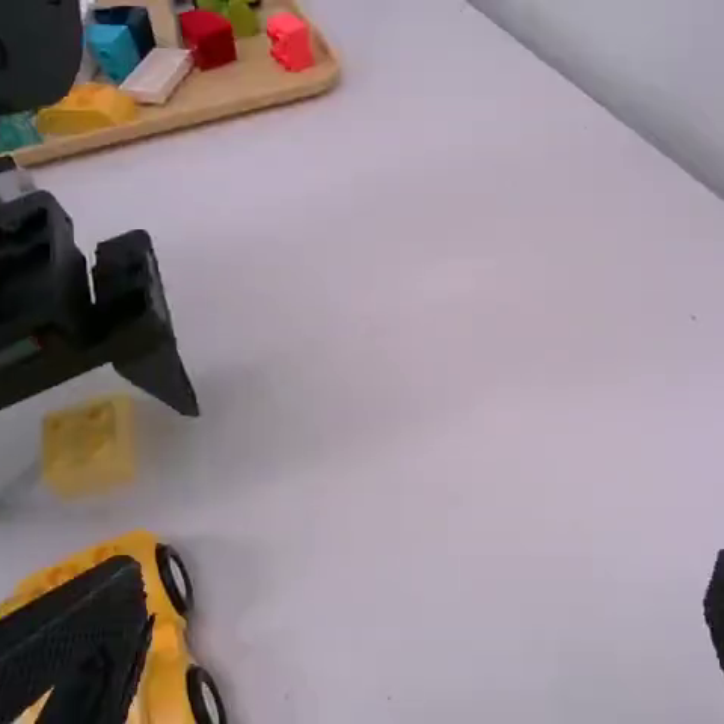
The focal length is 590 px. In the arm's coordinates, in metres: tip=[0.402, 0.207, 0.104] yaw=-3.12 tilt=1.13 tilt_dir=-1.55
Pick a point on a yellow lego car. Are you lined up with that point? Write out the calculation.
Yellow lego car: pixel (177, 693)
Going straight down, the gripper lands at: (432, 722)
Gap right in the image ≈ -0.080 m
Gap up in the image ≈ 0.004 m
Image right, in the arm's axes = (cos(yaw), sin(yaw)) = (cos(-3.12), sin(-3.12)) = (-1.000, -0.022)
Image up, in the arm's axes = (-sin(yaw), cos(yaw)) = (0.022, -1.000)
Move = gap right × image right + gap up × image up = -0.080 × (-1.000, -0.022) + 0.004 × (0.022, -1.000) = (0.080, -0.002) m
Target = tip + move = (0.402, 0.207) + (0.080, -0.002) = (0.482, 0.205) m
Length of the move = √(0.080² + (-0.002)²) = 0.080 m
Lined up (within 0.02 m)? 0.080 ≥ 0.02, so no
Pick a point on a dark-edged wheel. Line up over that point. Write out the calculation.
Dark-edged wheel: pixel (174, 573)
Going straight down, the gripper lands at: (432, 722)
Gap right in the image ≈ -0.096 m
Gap up in the image ≈ 0.045 m
Image right, in the arm's axes = (cos(yaw), sin(yaw)) = (cos(-3.12), sin(-3.12)) = (-1.000, -0.022)
Image up, in the arm's axes = (-sin(yaw), cos(yaw)) = (0.022, -1.000)
Move = gap right × image right + gap up × image up = -0.096 × (-1.000, -0.022) + 0.045 × (0.022, -1.000) = (0.097, -0.043) m
Target = tip + move = (0.402, 0.207) + (0.097, -0.043) = (0.499, 0.164) m
Length of the move = √(0.097² + (-0.043)²) = 0.106 m
Lined up already (within 0.02 m)? 0.106 ≥ 0.02, so no
